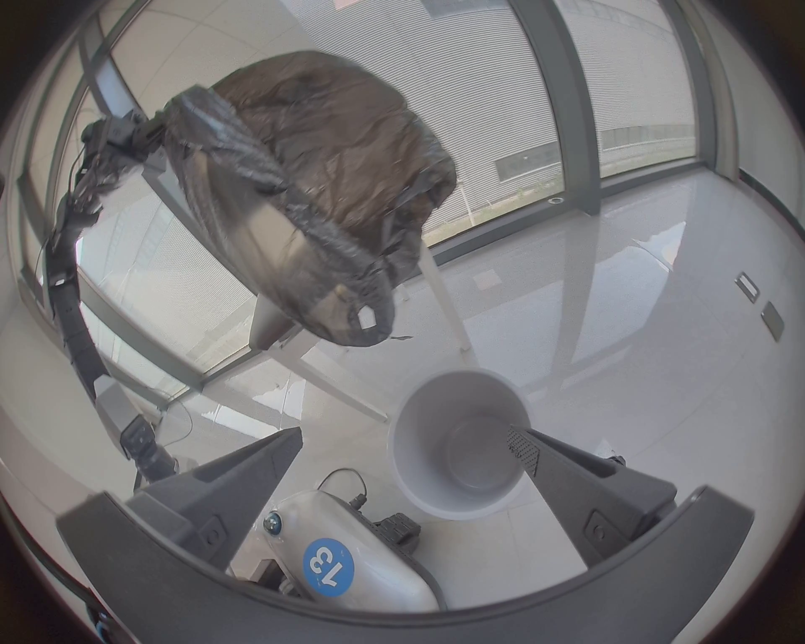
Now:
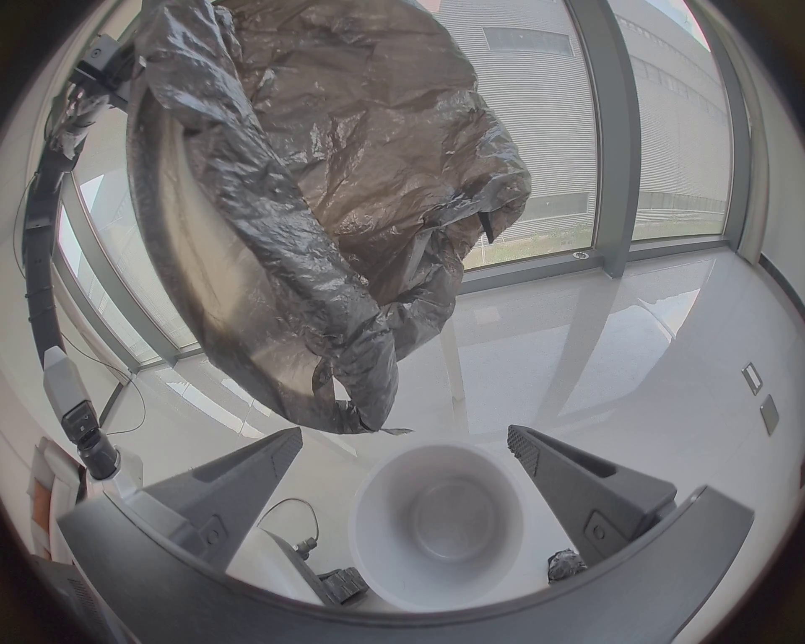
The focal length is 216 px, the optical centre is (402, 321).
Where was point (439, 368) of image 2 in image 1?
[446, 326]
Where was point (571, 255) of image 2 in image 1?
[547, 201]
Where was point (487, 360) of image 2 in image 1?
[488, 311]
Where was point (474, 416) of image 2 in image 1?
[484, 360]
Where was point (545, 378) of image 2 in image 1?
[542, 317]
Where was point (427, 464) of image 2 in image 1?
[444, 396]
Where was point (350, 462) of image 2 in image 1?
[383, 423]
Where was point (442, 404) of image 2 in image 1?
[453, 356]
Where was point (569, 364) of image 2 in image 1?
[563, 300]
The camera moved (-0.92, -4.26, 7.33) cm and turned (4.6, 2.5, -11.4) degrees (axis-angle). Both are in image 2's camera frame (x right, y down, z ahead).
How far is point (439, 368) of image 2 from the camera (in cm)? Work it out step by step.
In image 1: (446, 326)
Lens distortion: small
With the camera's turn undone = (446, 326) rotated by (-4.6, -2.5, 11.4) degrees = (433, 351)
Disparity in y = 351 − 368 = -17 px
Pixels from centre = 351 − 321 = 30 px
Depth = (focal length × move down − pixels from centre × move ahead) / disparity = (216 × (-4.26) − 30 × 7.33) / (-17) = (-920.16 − 219.9) / (-17) = -1140.06 / (-17) = 67.1 cm
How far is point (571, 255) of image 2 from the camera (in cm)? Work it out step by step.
In image 1: (547, 201)
Lens distortion: too large to triangulate
Depth ≈ 76.9 cm
